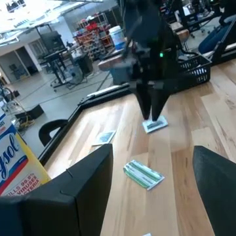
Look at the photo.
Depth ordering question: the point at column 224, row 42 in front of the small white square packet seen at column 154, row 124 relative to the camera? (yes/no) No.
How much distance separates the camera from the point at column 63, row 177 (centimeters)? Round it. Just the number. 7
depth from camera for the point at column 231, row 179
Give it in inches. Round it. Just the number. 3
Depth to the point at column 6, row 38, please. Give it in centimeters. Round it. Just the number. 487
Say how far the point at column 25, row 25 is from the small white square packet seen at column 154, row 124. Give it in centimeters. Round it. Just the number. 527
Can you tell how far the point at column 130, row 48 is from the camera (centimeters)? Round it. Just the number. 39
